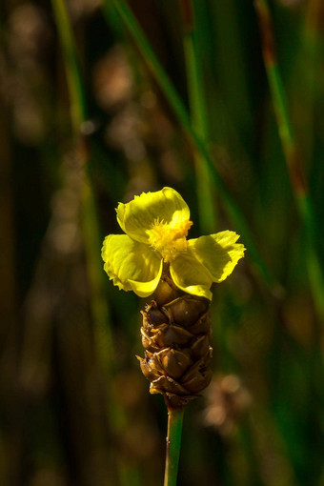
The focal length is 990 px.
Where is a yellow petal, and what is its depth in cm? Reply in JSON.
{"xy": [151, 212], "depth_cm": 15.6}
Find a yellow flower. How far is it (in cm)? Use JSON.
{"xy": [167, 245], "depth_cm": 14.8}
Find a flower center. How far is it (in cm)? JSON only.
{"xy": [169, 238], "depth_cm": 14.8}
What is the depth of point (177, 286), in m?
0.142
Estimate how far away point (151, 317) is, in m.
0.144
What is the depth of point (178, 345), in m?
0.142
